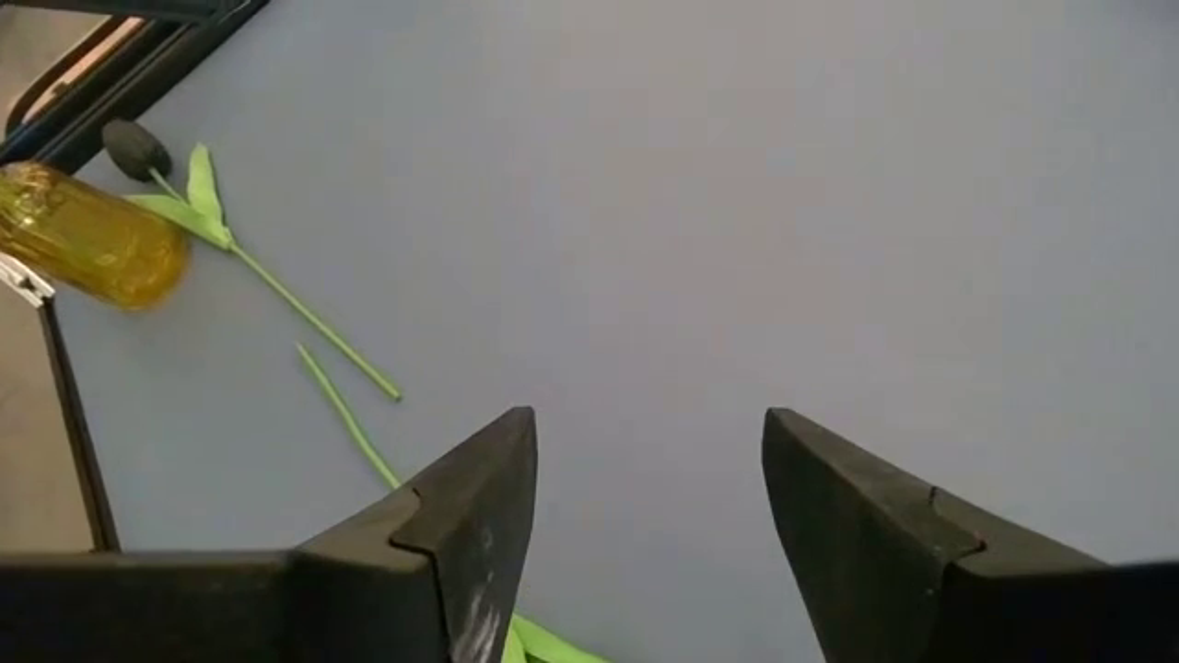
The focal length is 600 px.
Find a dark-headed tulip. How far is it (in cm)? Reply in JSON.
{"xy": [128, 150], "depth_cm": 41.8}
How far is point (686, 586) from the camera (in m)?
0.238
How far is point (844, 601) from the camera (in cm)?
7.7
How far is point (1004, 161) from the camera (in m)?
0.259
